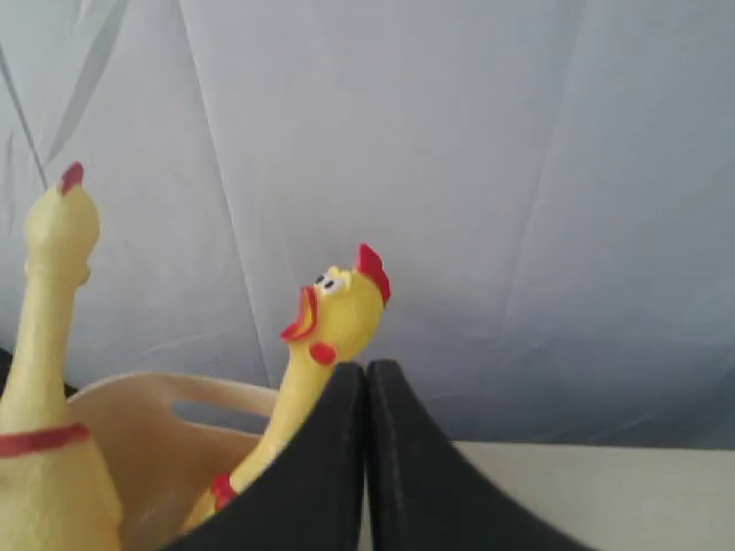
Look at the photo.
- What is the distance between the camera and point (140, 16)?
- 38.3 cm.
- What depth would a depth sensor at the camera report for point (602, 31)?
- 35.8 cm.
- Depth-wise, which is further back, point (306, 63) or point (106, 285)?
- Point (106, 285).
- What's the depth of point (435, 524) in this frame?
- 6.3 cm.
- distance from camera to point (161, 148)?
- 45.5 cm.
